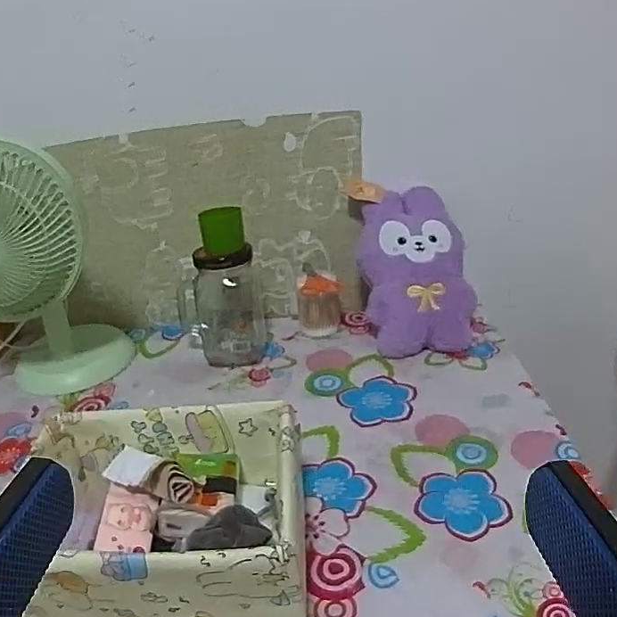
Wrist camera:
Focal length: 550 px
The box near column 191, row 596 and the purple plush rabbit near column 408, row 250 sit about 48 centimetres from each other.
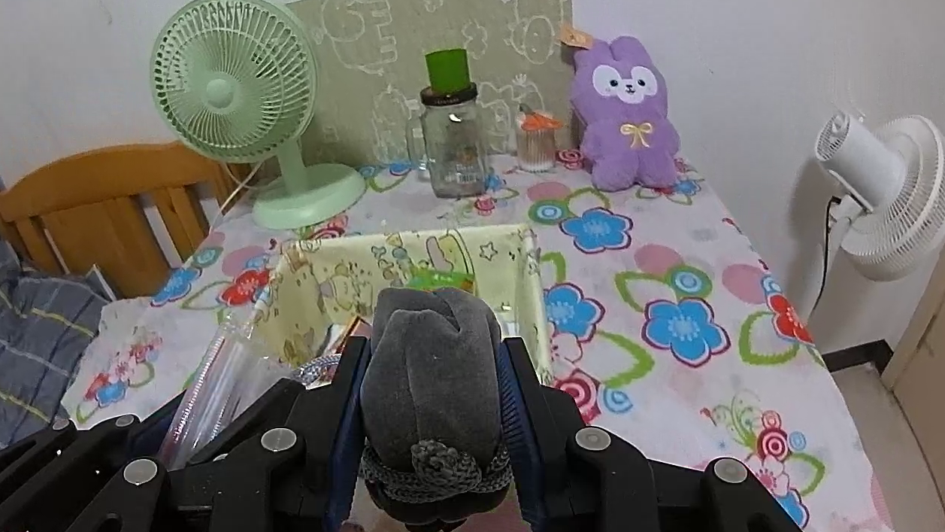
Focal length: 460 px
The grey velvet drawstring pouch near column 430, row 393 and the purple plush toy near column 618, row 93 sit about 55 centimetres from each other.
